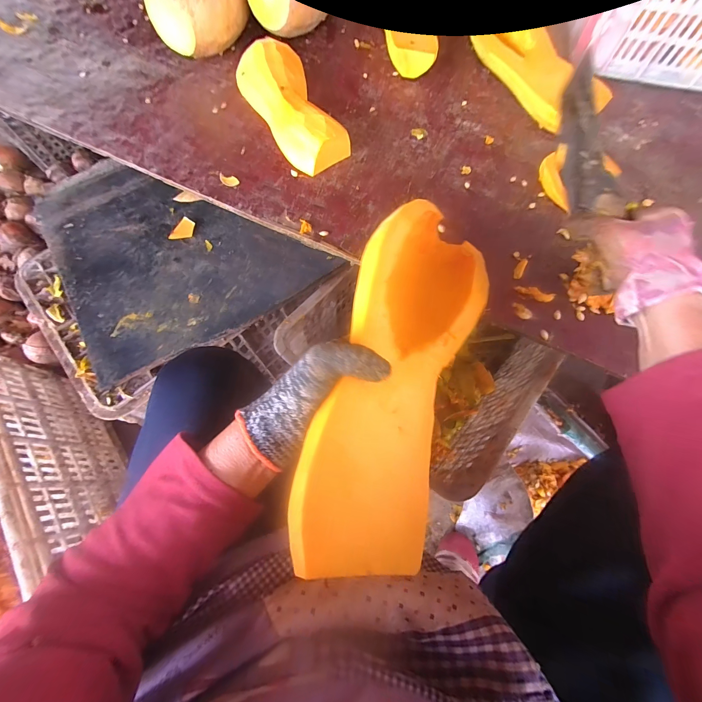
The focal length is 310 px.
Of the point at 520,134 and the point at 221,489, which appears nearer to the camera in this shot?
the point at 221,489

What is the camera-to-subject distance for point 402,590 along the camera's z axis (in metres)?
0.24

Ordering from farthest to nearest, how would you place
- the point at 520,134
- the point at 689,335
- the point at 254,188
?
the point at 520,134 → the point at 254,188 → the point at 689,335

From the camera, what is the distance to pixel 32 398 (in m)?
0.55

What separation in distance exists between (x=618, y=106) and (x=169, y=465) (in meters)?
0.90

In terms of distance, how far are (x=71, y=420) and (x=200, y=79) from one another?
2.317 feet

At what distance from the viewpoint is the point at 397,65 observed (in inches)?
22.29

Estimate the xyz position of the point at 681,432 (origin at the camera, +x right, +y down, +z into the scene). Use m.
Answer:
(0.241, 0.059, 0.223)

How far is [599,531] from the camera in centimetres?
27.4

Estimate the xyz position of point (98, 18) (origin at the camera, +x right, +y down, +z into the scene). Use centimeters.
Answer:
(-55.6, -73.3, 67.5)

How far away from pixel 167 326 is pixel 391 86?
1.967ft

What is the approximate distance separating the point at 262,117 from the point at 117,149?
0.25m

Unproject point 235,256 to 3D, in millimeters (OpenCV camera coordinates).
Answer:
(-189, -155, 499)

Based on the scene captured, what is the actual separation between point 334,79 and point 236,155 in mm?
268

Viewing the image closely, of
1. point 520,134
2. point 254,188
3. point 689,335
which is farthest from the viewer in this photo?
point 520,134

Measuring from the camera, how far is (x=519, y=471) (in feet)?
2.14

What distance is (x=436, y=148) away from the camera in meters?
0.52

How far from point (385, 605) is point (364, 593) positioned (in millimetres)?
17

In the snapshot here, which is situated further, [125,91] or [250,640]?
[125,91]

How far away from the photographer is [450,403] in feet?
2.19

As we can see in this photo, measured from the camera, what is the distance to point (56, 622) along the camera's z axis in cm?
18.3

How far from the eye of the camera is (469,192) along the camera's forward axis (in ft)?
1.56

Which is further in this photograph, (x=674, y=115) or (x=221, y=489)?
(x=674, y=115)
